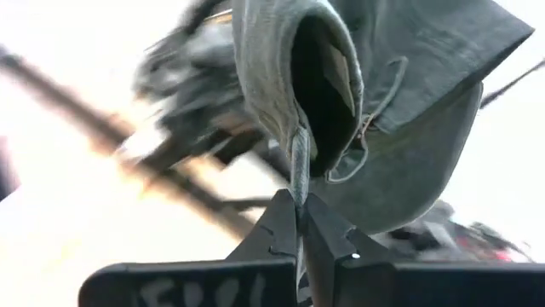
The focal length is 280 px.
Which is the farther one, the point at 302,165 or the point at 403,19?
the point at 403,19

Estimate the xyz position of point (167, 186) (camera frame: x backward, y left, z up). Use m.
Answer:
(-0.715, 0.280, -0.079)

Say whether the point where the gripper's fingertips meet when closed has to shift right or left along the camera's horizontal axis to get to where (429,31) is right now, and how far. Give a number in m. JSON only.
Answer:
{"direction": "right", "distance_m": 0.085}

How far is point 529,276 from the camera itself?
3.6cm

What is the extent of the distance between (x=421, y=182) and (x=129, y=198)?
606mm

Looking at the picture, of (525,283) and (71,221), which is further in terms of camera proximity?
(71,221)

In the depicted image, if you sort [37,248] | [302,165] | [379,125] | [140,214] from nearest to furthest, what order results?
1. [302,165]
2. [379,125]
3. [37,248]
4. [140,214]

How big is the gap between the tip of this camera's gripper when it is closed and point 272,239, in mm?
43

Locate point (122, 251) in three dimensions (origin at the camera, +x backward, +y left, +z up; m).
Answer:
(-0.520, 0.291, -0.182)

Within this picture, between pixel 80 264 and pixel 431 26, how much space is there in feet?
1.874

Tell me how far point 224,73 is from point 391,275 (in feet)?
1.719

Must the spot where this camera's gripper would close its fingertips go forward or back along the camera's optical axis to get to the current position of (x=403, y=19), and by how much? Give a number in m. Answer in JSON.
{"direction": "forward", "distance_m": 0.062}

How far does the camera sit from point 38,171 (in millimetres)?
505

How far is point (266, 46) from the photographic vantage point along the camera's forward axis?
0.099m

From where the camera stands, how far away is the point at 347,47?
3.97 inches

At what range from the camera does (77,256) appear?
1.505 feet

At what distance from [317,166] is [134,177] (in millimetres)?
640

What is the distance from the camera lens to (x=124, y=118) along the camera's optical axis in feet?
2.574

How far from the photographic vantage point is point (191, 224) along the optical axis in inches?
27.20

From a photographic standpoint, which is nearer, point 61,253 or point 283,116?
point 283,116

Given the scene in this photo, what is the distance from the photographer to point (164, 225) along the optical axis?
630 millimetres

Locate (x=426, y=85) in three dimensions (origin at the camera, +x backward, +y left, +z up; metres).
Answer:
(-0.164, -0.091, 0.042)

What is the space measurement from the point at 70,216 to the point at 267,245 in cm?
57.4

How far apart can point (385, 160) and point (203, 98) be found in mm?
427

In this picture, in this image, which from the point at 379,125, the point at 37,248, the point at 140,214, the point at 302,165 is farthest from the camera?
the point at 140,214

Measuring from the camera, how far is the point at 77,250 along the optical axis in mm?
466

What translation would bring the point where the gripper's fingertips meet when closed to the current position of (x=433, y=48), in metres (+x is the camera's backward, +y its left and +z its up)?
(-0.057, -0.086, 0.085)
